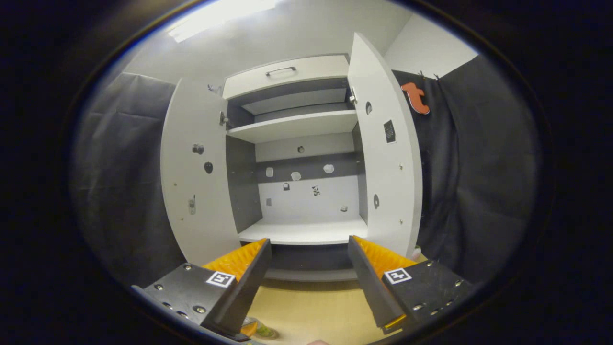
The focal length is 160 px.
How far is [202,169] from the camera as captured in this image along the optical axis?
380 millimetres

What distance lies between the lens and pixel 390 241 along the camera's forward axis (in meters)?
0.258

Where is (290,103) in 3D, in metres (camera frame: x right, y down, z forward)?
(-0.080, -0.397, 0.659)

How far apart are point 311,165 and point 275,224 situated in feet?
1.240

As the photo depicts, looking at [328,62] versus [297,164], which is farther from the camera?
[297,164]

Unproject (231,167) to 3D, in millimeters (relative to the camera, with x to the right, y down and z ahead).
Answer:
(-297, -36, 546)

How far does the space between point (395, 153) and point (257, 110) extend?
0.712m

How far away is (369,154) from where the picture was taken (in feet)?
1.235

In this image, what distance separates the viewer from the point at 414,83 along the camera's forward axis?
0.683 meters

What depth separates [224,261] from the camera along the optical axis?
9.0 cm

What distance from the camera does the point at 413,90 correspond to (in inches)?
27.18

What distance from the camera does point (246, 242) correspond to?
562mm

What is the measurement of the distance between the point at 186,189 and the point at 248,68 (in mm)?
596

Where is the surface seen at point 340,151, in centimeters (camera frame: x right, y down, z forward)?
(16.3, -13.7, 73.6)

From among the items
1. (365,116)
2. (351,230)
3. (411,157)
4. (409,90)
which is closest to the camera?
(411,157)

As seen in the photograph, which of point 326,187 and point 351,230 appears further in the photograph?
point 326,187

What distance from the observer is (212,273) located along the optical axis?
0.211 feet

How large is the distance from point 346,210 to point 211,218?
2.014 ft

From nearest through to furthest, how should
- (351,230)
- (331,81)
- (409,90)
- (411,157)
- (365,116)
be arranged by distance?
(411,157) → (365,116) → (331,81) → (351,230) → (409,90)

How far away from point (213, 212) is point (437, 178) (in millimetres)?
1158

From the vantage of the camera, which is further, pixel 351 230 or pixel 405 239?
pixel 351 230

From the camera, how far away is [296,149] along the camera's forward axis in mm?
768

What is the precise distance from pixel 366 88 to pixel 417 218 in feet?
1.055
